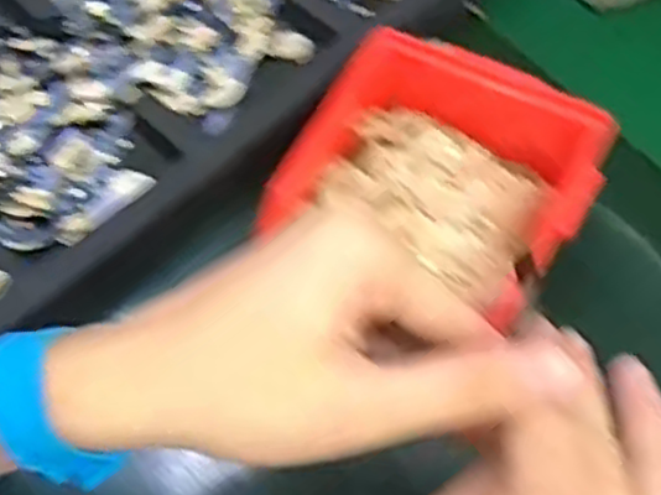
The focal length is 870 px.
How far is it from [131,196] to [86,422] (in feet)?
0.654

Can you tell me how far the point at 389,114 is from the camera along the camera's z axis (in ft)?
1.576

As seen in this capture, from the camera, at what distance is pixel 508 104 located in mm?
440

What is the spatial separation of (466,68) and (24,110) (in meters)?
0.239

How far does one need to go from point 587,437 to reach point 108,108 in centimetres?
32.4

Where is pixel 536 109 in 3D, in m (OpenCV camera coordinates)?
(0.096, -0.065, 0.436)

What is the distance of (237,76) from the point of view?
49.9 cm

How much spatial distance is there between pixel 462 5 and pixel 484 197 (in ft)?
0.441

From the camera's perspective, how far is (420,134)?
474 millimetres

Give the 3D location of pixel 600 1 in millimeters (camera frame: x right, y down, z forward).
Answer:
(160, -148, 561)

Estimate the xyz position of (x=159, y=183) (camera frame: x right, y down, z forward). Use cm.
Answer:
(-8.9, -3.3, 44.2)

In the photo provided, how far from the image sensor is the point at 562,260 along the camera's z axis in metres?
0.482

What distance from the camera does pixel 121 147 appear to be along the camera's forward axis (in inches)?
18.64

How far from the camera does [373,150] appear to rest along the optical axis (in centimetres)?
46.9

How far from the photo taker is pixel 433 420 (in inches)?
10.48

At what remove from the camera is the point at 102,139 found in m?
0.474
